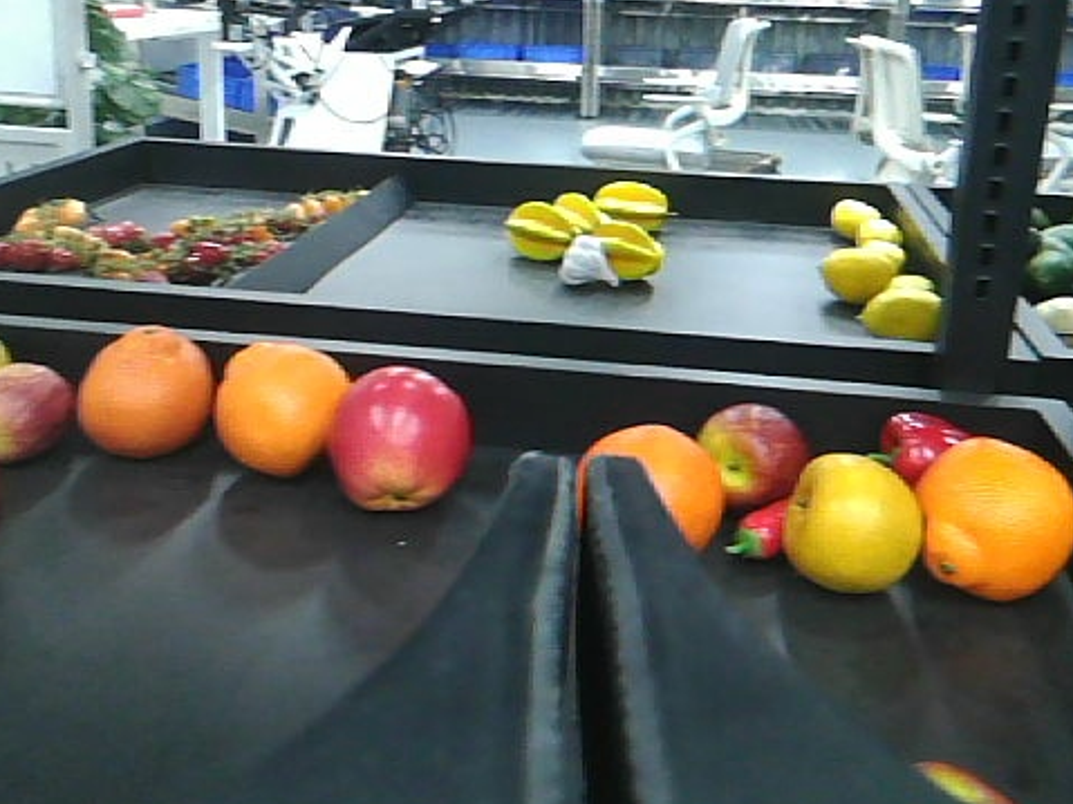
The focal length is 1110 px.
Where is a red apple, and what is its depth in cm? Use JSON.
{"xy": [399, 440], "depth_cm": 73.3}
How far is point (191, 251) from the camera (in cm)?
129.5
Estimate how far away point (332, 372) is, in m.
0.811
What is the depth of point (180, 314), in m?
0.992
